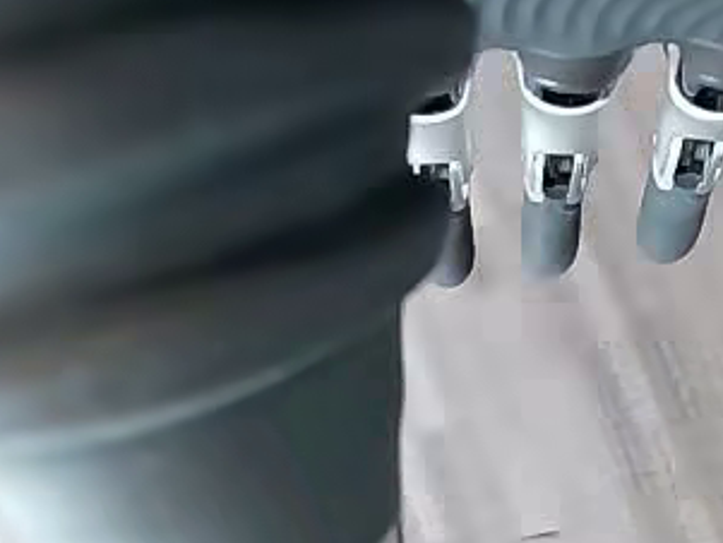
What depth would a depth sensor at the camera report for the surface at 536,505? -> 24.5 inches
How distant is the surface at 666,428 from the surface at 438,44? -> 22.8 inches
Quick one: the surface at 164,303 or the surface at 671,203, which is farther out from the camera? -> The surface at 671,203
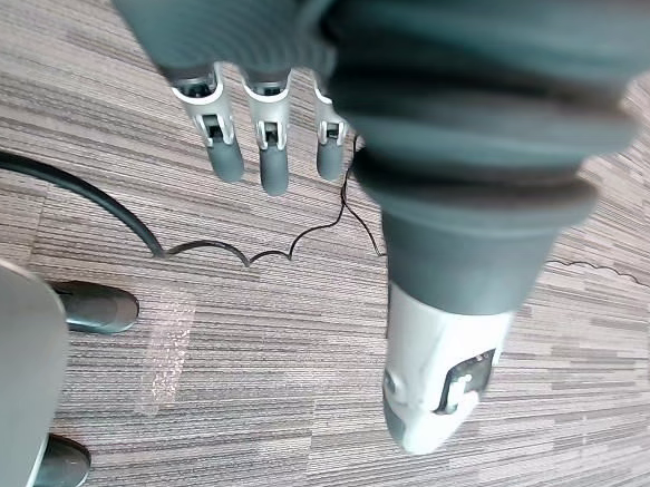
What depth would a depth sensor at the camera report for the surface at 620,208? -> 50.8 inches
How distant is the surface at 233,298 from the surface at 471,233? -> 23.5 inches
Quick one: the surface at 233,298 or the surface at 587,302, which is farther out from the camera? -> The surface at 587,302
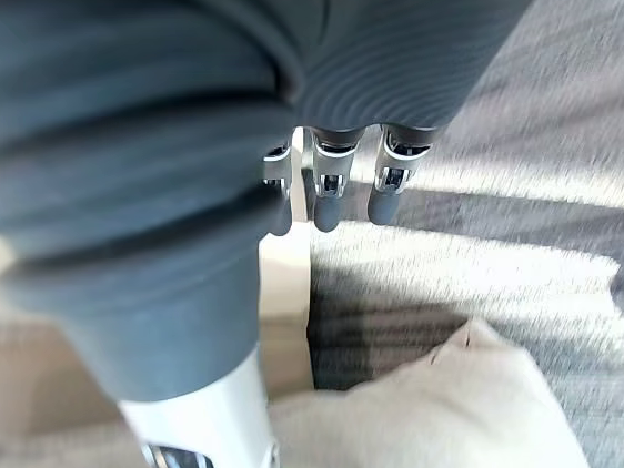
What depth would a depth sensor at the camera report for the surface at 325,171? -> 6.3 inches
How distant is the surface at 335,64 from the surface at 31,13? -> 1.9 inches
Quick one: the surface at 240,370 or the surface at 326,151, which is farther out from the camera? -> The surface at 326,151
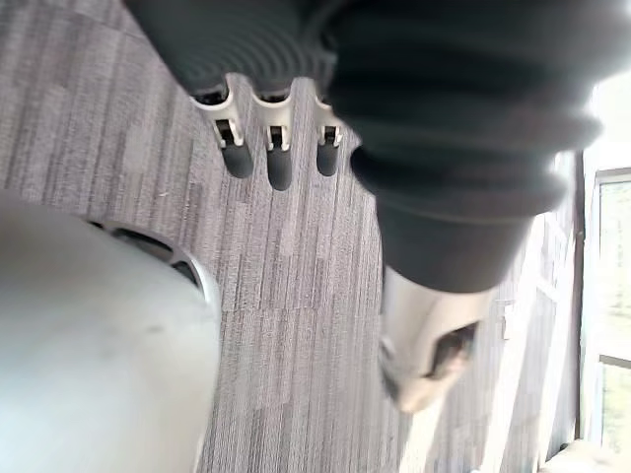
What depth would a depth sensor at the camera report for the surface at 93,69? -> 18.1 inches
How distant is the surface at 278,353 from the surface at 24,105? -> 24.1 inches
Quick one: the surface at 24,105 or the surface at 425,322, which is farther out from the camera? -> The surface at 24,105
